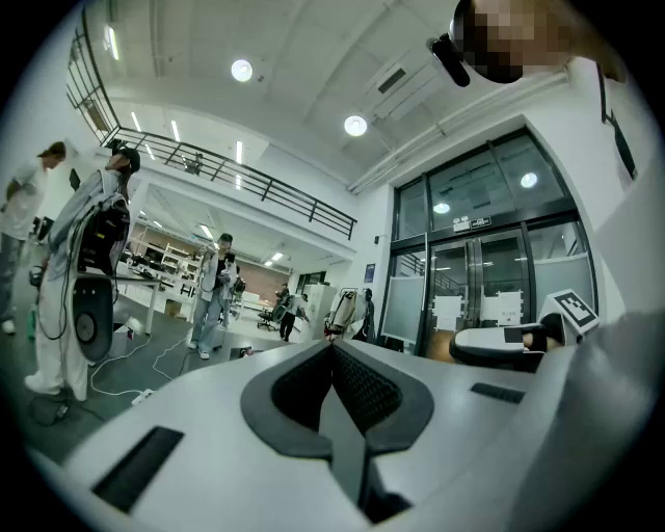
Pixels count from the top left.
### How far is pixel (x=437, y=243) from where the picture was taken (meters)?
roughly 2.763 meters

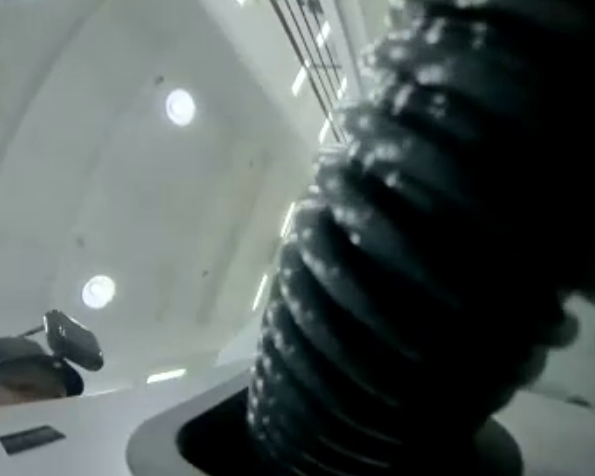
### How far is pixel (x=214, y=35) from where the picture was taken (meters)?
roughly 4.322 meters

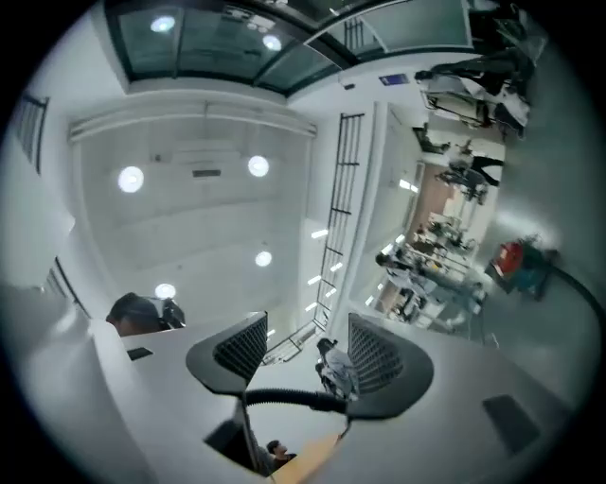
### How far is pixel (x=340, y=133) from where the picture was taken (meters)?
roughly 3.354 meters

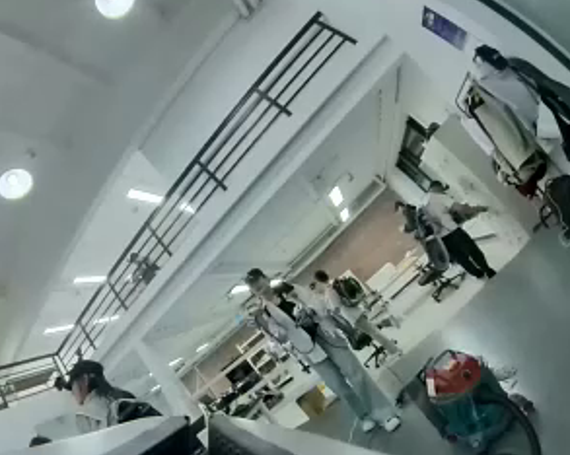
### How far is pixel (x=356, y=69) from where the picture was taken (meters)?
roughly 3.665 meters

